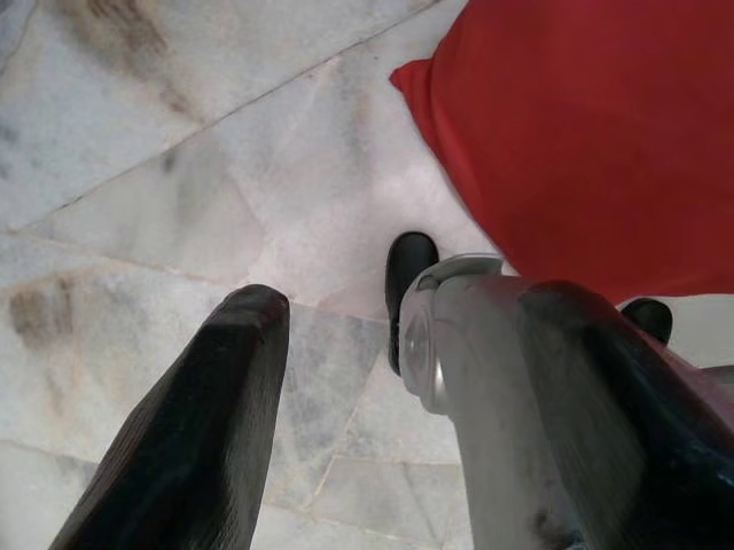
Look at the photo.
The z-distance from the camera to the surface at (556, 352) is 8.3 centimetres.
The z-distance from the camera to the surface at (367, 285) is 62.2 centimetres.
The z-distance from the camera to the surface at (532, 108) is 40.9 centimetres.
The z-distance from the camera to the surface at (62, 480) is 69.2 centimetres.
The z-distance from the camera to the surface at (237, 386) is 6.4 centimetres.
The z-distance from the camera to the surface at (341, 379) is 64.1 centimetres.
